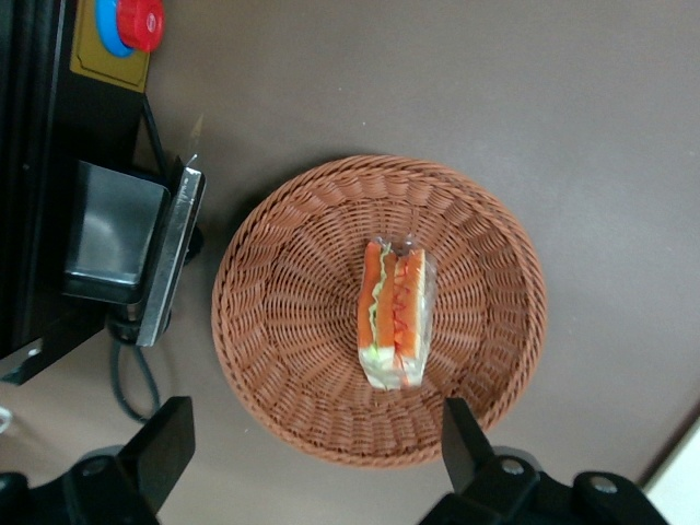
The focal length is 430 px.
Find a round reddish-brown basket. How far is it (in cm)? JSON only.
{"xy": [284, 328], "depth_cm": 41.8}
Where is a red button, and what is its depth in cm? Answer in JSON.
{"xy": [138, 20], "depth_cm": 28.6}
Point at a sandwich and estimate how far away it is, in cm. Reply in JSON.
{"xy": [394, 315], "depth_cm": 31.4}
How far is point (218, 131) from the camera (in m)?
0.382
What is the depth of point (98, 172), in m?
0.321
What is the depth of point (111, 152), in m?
0.347
